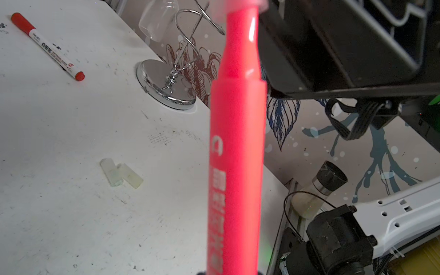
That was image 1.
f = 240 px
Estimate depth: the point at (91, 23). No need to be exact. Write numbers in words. fifty-eight centimetres
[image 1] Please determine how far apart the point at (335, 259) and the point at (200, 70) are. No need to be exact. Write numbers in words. fifty-six centimetres
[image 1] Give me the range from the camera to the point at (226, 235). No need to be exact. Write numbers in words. six centimetres
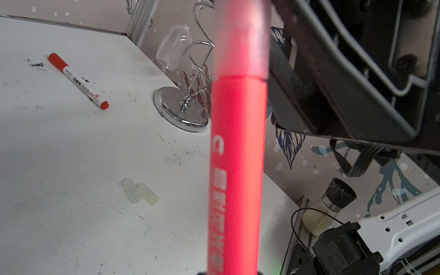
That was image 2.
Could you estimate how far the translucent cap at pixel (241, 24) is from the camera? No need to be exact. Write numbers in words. six centimetres
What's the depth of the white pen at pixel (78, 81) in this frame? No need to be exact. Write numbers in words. forty-eight centimetres
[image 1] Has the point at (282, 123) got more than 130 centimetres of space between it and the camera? no
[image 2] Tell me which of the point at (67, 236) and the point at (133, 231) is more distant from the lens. the point at (133, 231)
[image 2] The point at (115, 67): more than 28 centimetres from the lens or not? yes
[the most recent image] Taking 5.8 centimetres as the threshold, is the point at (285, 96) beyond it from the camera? yes
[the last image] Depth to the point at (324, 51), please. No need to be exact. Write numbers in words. seven centimetres
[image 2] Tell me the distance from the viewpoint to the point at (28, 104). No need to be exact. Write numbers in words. thirty-nine centimetres
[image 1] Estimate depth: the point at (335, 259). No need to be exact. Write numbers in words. thirty-three centimetres
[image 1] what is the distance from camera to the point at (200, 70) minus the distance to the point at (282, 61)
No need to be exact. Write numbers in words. sixty-two centimetres
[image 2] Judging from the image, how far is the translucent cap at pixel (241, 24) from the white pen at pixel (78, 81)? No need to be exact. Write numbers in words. fifty-one centimetres
